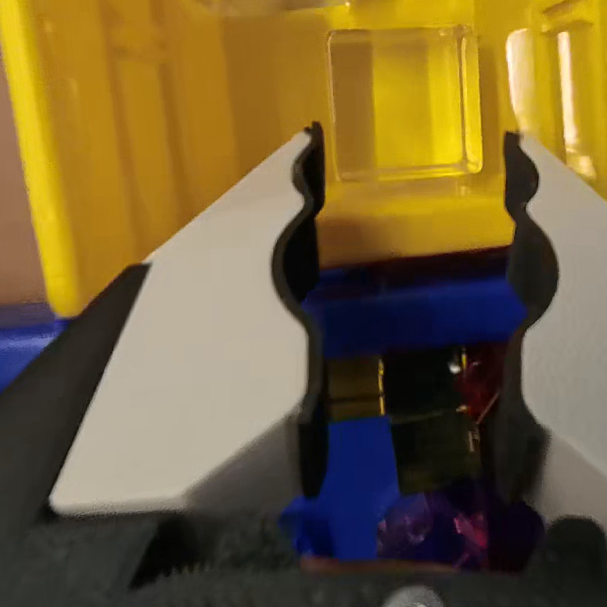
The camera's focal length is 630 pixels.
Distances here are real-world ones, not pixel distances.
As the crow flies, the point at (2, 356) to the point at (87, 448) is 98 millimetres.
From where the picture was taken, the point at (540, 299) is about 99 millimetres away.
Between the point at (2, 356) and the point at (87, 448), the one more in the foreground is the point at (87, 448).
Ranking the point at (355, 396) and the point at (412, 220) by depth, the farther comes out as the point at (355, 396).
The camera sees the point at (490, 139) at a depth of 173 millimetres.
The straight-line distance between the point at (540, 299) and the point at (490, 139) is 90 millimetres.
